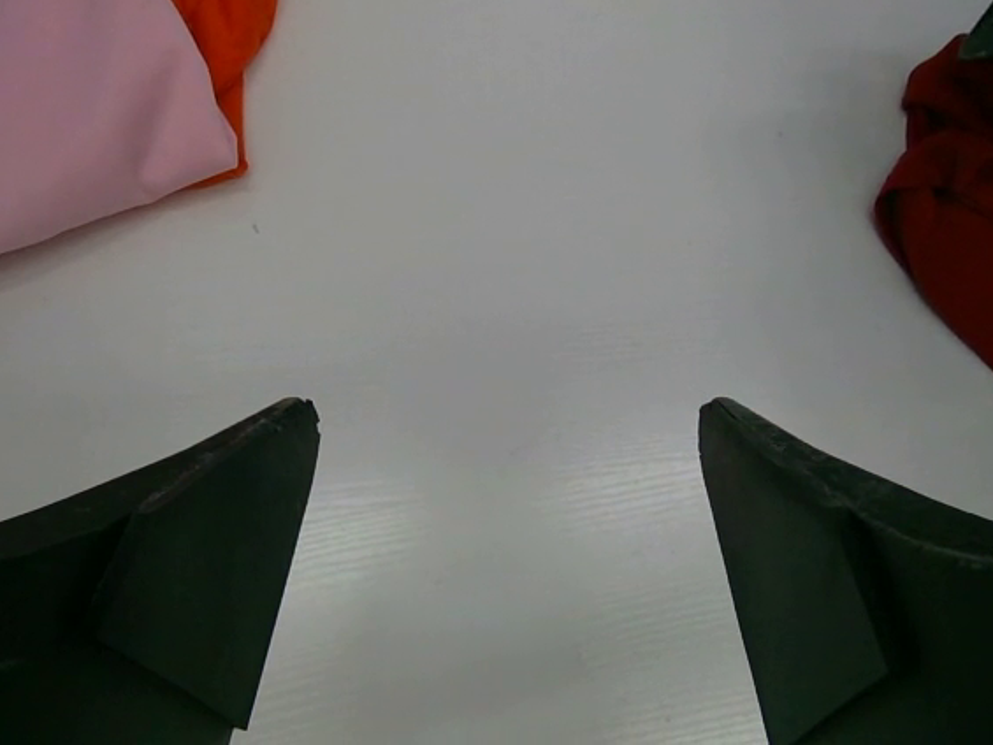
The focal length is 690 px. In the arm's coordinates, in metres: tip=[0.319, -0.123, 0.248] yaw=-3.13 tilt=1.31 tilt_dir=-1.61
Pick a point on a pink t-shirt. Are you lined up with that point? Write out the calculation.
Pink t-shirt: at (95, 120)
Going straight down, the gripper lands at: (451, 540)
Gap right in the image ≈ -0.197 m
Gap up in the image ≈ 0.201 m
Image right, in the arm's axes = (cos(yaw), sin(yaw)) = (cos(-3.13), sin(-3.13)) = (-1.000, -0.012)
Image up, in the arm's axes = (-sin(yaw), cos(yaw)) = (0.012, -1.000)
Move = gap right × image right + gap up × image up = -0.197 × (-1.000, -0.012) + 0.201 × (0.012, -1.000) = (0.199, -0.199) m
New position = tip + move = (0.319, -0.123) + (0.199, -0.199) = (0.518, -0.322) m
Length of the move = √(0.199² + (-0.199)²) = 0.281 m
Lined up (within 0.02 m)? 0.281 ≥ 0.02, so no
